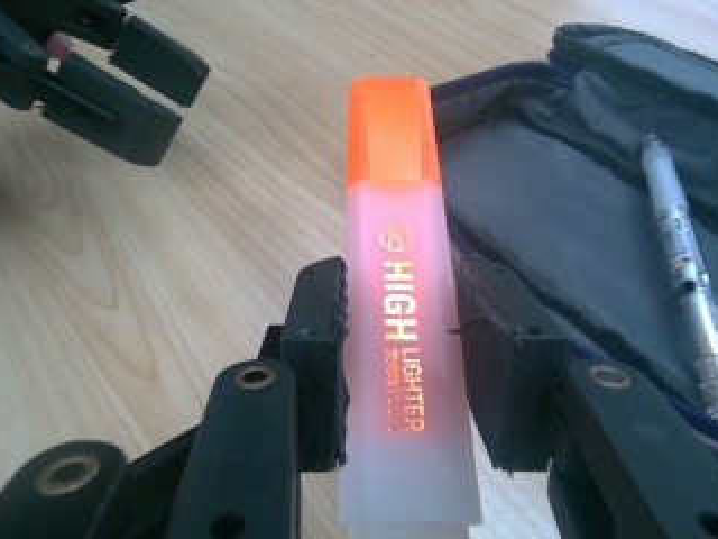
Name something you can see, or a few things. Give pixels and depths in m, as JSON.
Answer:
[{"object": "case", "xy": [580, 203], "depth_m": 0.221}, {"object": "orange highlighter", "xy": [396, 225], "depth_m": 0.105}, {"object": "silver pen", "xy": [685, 259], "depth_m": 0.187}]

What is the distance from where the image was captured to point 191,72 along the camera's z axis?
0.230 metres

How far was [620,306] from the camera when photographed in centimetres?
18.4

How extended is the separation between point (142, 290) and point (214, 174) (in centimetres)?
7.4

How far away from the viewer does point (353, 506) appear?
79 millimetres

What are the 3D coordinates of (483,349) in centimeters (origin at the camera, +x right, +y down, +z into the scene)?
(2.1, 1.4, 8.3)

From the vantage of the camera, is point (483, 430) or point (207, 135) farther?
point (207, 135)

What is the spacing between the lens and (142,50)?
0.222 m

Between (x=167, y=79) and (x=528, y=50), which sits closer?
(x=167, y=79)

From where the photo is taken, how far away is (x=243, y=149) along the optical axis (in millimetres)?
259

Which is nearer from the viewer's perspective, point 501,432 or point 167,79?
point 501,432

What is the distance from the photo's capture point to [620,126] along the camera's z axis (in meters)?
0.240

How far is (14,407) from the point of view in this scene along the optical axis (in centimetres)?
17.4

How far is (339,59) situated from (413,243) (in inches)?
9.81

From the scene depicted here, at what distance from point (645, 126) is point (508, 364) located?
215 millimetres

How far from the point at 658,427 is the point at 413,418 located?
3.7cm

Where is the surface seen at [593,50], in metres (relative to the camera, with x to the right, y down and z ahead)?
(0.119, -0.111, 0.245)

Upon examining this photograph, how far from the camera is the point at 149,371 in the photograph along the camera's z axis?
18.1 centimetres
